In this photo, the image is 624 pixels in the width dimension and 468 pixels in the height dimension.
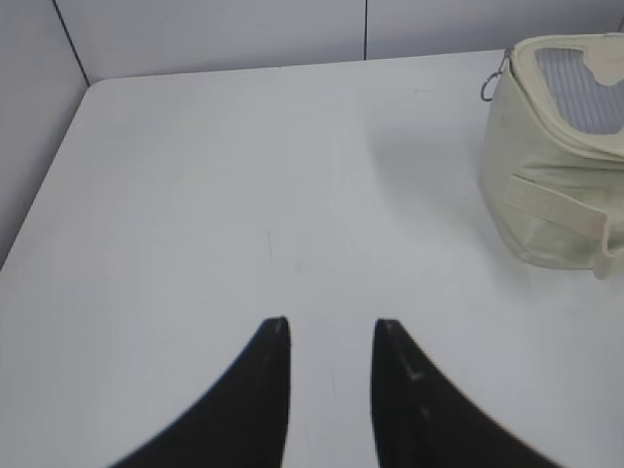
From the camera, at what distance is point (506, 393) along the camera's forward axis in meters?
0.37

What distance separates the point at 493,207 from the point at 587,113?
13.9 centimetres

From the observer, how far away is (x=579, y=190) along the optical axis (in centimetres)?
37.0

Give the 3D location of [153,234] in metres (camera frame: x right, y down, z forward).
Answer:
(-0.156, 0.000, 0.506)

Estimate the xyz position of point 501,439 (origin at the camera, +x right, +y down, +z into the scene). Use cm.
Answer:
(2.7, 2.9, 7.3)

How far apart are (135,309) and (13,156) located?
23.7cm

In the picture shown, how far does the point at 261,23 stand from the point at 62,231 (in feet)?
1.22

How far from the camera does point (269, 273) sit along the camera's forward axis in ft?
1.52

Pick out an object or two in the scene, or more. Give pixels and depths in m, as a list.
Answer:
- small boxy cream fabric bag (567,162): 0.361 m

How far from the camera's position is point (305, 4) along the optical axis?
2.173 feet

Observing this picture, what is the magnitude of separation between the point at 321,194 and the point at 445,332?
0.636 feet

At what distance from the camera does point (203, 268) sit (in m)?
0.47

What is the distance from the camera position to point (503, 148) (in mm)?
439

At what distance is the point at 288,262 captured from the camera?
46.9 centimetres

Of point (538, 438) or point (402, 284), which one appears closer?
point (538, 438)

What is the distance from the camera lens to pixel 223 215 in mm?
516

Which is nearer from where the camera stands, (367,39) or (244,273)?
(244,273)

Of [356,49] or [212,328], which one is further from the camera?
[356,49]
